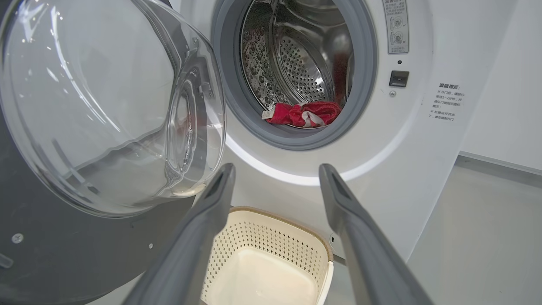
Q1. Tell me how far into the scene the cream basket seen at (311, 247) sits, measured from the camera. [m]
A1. 0.471 m.

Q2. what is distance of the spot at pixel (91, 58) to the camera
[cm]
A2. 17.2 cm.

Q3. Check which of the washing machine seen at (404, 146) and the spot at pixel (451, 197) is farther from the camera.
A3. The spot at pixel (451, 197).

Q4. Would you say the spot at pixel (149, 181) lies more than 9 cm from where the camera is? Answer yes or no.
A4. Yes.

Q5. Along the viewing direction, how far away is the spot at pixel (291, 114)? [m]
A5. 0.489 m.

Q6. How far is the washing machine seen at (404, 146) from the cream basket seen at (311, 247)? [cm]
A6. 29.0 cm.

